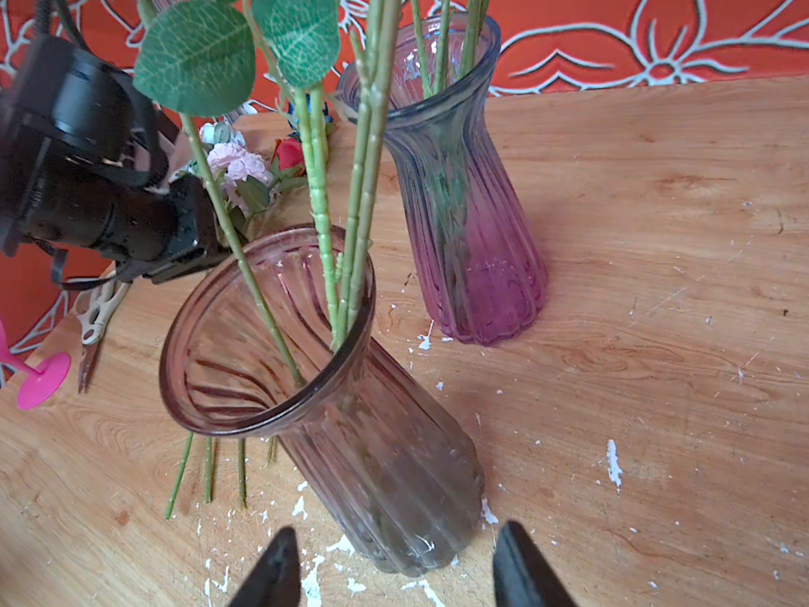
<question>Are the gripper fingertips closer than 600mm to the purple vase @ (472, 243)?
(A) No
(B) Yes</question>
<answer>(B)</answer>
